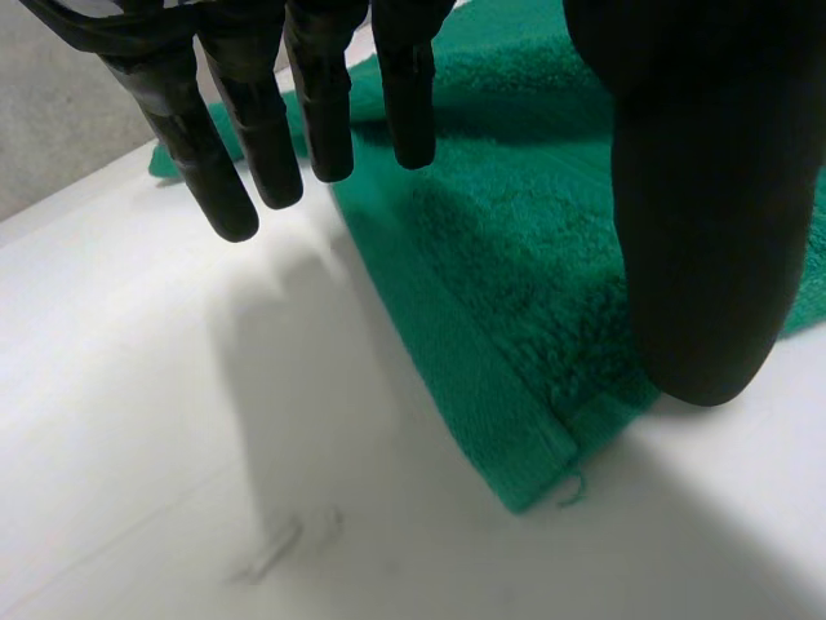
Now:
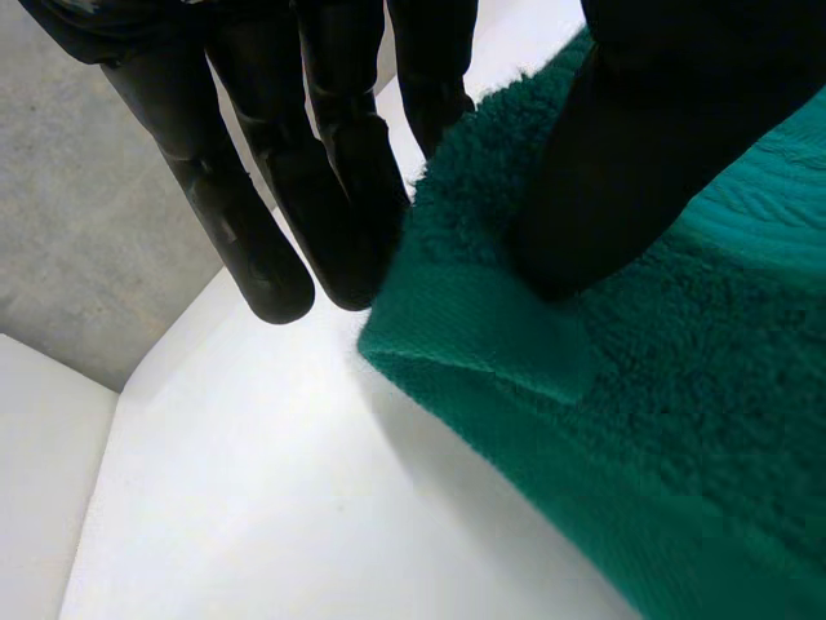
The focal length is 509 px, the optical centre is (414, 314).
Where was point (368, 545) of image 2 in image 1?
[131, 374]
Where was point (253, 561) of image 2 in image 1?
[22, 387]
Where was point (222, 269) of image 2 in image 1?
[101, 168]
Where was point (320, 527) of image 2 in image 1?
[96, 362]
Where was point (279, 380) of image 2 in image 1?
[112, 257]
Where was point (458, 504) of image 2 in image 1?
[216, 348]
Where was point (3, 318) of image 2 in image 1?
out of view
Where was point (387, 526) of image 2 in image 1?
[153, 361]
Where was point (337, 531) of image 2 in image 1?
[110, 365]
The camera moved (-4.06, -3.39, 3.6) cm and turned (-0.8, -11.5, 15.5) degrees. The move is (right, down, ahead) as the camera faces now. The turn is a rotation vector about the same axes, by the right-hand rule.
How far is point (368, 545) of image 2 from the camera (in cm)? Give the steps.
Match in image 1: (131, 374)
Lens distortion: small
With the camera's turn undone = (131, 374) rotated by (0.8, 11.5, -15.5) degrees = (275, 417)
Shift in y = 417 − 545 = -128 px
Pixels from centre = 417 − 314 = 103 px
Depth = (focal length × move down − pixels from centre × move ahead) ÷ shift = (509 × (-3.39) − 103 × 3.6) ÷ (-128) = (-1725.51 − 370.8) ÷ (-128) = -2096.31 ÷ (-128) = 16.4 cm
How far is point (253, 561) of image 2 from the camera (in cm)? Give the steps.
Match in image 1: (22, 387)
Lens distortion: small
With the camera's turn undone = (22, 387) rotated by (0.8, 11.5, -15.5) degrees = (192, 449)
Shift in y = 449 − 561 = -112 px
Pixels from centre = 449 − 314 = 135 px
Depth = (focal length × move down − pixels from centre × move ahead) ÷ shift = (509 × (-3.39) − 135 × 3.6) ÷ (-112) = (-1725.51 − 486) ÷ (-112) = -2211.51 ÷ (-112) = 19.7 cm
